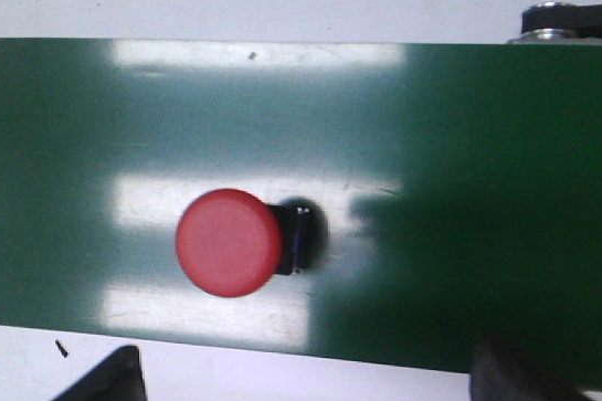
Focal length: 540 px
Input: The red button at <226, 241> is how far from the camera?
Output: Depth: 16.9 cm.
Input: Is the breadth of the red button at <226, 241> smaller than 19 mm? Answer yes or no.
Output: no
